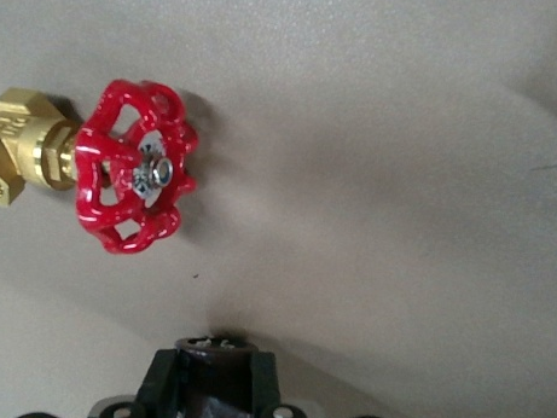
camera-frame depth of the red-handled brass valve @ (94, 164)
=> Around 114 mm.
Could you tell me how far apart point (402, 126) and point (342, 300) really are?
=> Around 62 mm.
